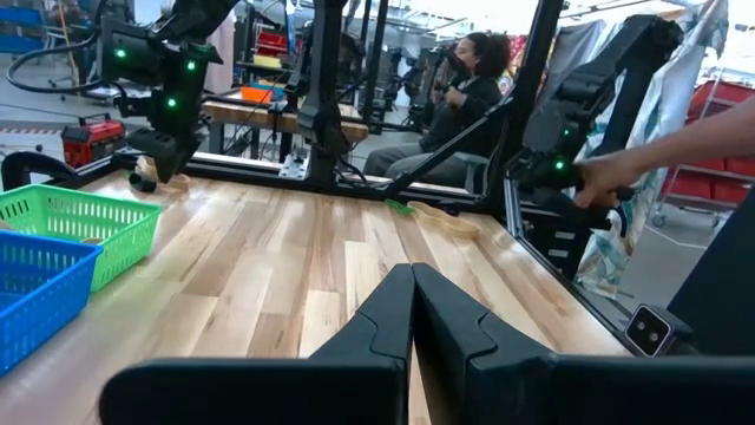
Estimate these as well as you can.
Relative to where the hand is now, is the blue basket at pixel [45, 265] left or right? left
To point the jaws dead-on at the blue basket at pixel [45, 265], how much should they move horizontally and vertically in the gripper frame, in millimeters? 304 millimeters to the left and 98 millimeters down
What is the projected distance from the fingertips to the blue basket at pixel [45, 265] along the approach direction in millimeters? approx. 199 millimeters
